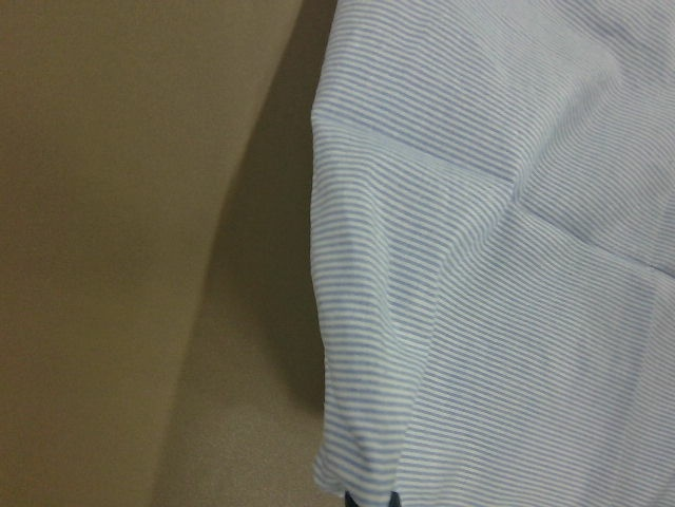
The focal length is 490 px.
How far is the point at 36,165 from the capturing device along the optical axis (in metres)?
0.17

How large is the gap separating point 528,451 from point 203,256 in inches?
6.22

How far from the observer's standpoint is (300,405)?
0.671ft

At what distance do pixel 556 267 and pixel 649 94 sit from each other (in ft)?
0.36

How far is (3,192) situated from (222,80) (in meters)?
0.09

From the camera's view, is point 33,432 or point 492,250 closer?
point 33,432

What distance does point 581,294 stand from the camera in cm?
22.4

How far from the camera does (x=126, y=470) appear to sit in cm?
18.2

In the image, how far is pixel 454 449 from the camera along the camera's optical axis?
19.1 cm

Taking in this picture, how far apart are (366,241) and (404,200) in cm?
2.6

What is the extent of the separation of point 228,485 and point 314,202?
0.391 feet

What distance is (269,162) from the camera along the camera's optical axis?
0.650 feet

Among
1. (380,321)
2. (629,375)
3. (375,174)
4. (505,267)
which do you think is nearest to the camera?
(380,321)

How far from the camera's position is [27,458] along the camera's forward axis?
0.17m

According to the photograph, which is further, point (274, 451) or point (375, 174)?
point (274, 451)

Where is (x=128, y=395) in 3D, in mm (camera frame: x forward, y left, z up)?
(182, 78, -52)

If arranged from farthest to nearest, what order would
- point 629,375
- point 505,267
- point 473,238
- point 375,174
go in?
point 629,375, point 505,267, point 473,238, point 375,174

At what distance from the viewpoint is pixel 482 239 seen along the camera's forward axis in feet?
0.64

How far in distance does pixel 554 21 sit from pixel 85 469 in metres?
0.27

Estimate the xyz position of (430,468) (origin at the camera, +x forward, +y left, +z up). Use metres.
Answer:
(0.184, -0.035, -0.080)

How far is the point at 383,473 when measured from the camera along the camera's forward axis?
12.8 centimetres

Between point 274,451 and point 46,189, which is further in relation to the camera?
point 274,451

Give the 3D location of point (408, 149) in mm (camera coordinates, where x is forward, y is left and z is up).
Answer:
(180, -26, 39)
